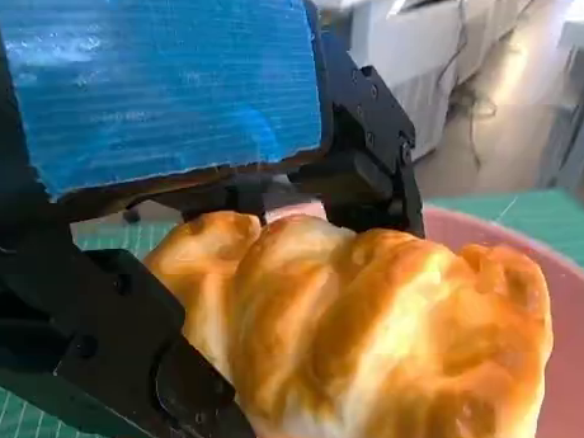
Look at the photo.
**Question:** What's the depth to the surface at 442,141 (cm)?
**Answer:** 193.4

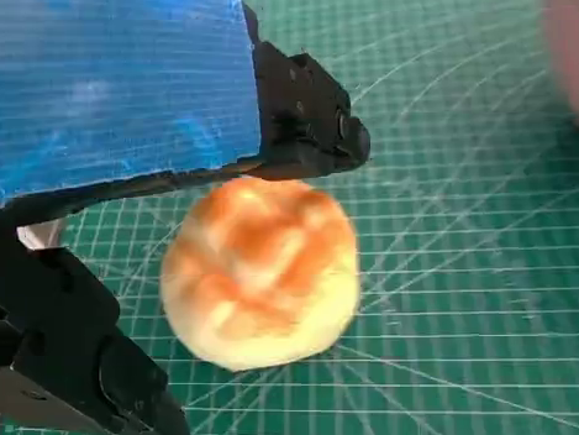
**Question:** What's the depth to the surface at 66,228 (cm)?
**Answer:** 24.1

